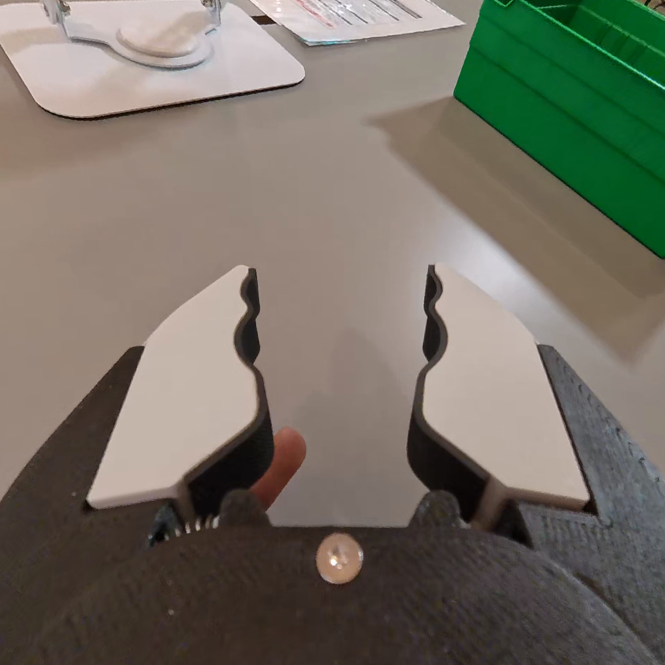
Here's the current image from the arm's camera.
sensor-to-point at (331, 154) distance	0.305 meters
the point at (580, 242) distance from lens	0.312 meters
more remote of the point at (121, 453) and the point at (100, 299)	The point at (100, 299)
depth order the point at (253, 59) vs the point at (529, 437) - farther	The point at (253, 59)
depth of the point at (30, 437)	0.172 meters
